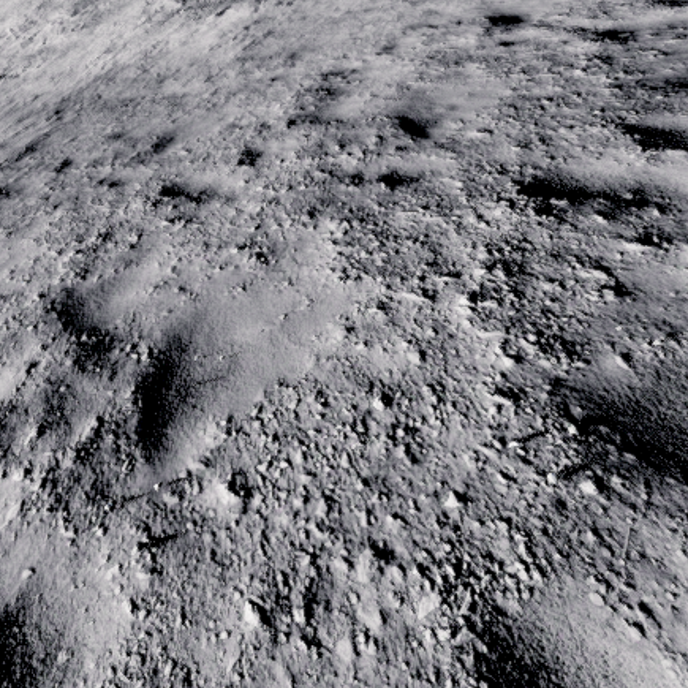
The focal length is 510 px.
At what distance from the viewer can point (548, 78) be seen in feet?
18.3

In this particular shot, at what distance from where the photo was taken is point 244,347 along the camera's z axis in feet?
10.5

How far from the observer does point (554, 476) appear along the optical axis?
211 cm

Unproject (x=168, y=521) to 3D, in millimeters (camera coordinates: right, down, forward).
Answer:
(-825, 813, 2379)

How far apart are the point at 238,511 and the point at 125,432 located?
97 cm

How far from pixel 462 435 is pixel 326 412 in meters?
0.68

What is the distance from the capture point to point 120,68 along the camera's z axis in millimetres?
14608

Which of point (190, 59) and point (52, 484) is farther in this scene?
point (190, 59)

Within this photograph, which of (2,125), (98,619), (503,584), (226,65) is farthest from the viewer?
(2,125)

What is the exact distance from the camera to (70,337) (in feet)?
12.4

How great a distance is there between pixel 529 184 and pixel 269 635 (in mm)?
3466

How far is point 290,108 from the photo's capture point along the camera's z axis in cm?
717

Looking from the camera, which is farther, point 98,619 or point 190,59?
point 190,59

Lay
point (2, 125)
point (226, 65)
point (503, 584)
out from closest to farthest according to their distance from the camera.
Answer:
point (503, 584)
point (226, 65)
point (2, 125)

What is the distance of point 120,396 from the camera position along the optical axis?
3.12 m

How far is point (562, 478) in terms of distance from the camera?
215 centimetres

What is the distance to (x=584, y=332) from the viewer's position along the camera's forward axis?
269cm

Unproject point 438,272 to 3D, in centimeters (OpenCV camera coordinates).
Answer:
(61, -48, 334)

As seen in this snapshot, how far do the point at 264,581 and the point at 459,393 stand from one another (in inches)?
48.2

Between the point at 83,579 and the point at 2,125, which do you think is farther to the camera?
the point at 2,125

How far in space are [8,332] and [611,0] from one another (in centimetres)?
884

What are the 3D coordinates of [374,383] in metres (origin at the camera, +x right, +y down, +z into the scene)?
(0.15, 0.20, 2.74)

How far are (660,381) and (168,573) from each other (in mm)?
2282
